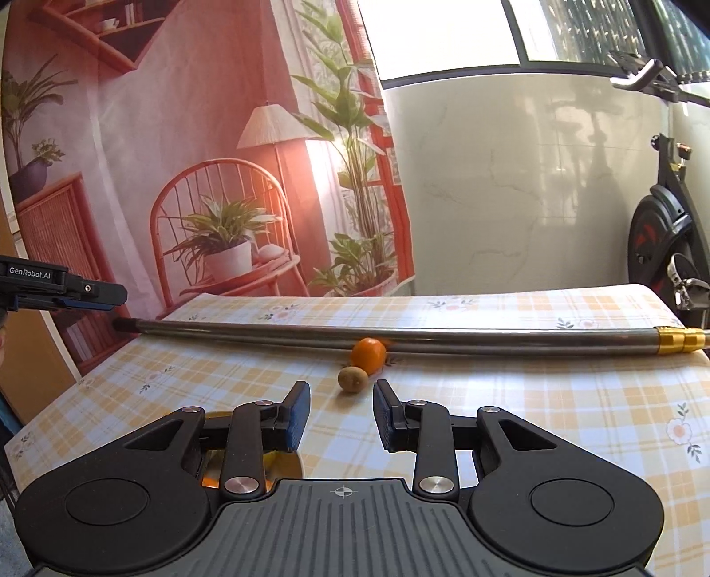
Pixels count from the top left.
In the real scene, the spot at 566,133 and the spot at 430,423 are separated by 141.1 cm, point to point.
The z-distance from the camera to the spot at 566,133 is 93.3 cm.
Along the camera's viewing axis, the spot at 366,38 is 92.3 cm out.
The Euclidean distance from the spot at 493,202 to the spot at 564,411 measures 118.2 cm.
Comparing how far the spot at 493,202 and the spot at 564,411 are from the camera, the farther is the spot at 493,202.
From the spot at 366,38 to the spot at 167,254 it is 103.9 cm.
